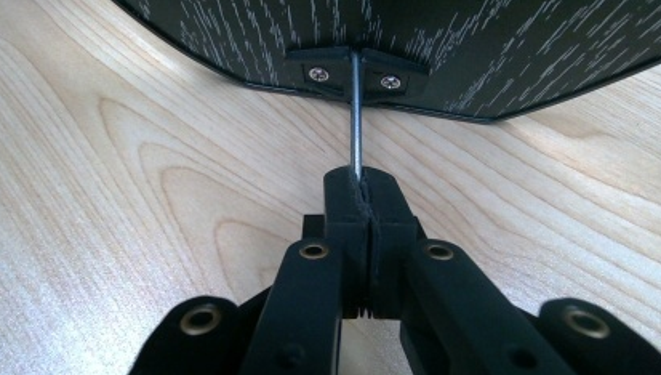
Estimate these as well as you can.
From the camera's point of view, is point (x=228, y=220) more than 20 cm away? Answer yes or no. no
